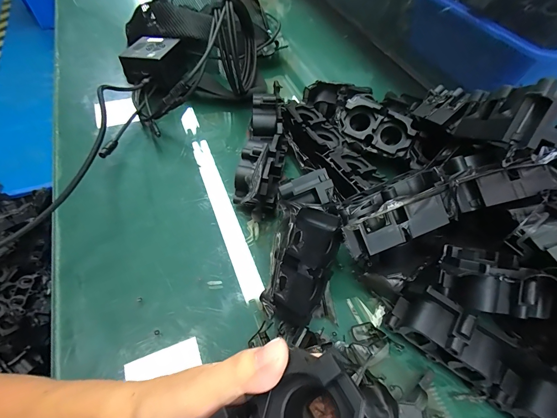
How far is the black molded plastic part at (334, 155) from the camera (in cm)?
38.0
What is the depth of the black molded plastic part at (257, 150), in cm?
38.9
